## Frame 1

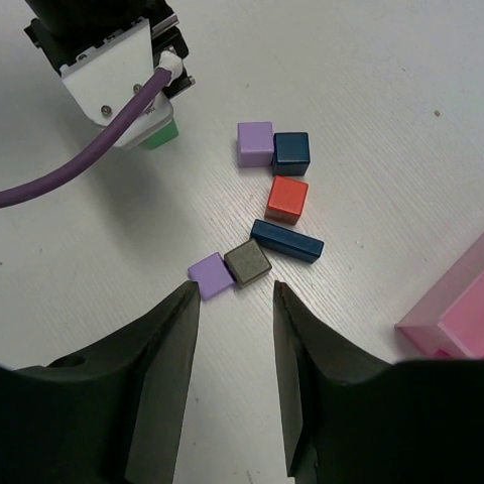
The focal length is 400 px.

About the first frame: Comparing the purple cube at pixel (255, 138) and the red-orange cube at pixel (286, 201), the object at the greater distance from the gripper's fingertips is the purple cube.
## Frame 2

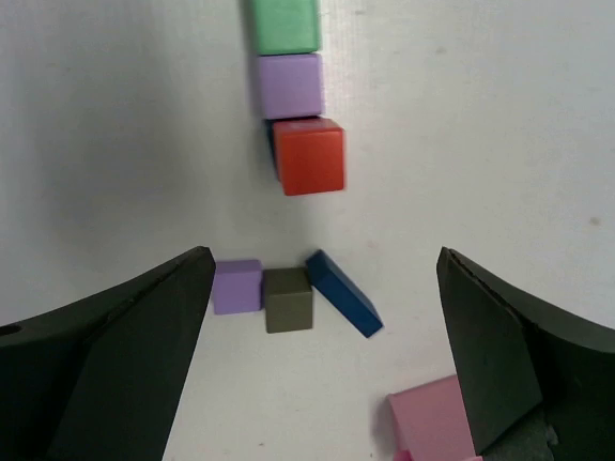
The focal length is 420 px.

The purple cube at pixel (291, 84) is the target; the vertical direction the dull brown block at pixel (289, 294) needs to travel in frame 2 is up.
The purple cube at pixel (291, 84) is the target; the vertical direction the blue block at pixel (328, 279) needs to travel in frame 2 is up.
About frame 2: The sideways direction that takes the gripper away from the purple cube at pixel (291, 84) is right.
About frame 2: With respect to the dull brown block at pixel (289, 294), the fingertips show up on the right side of the frame.
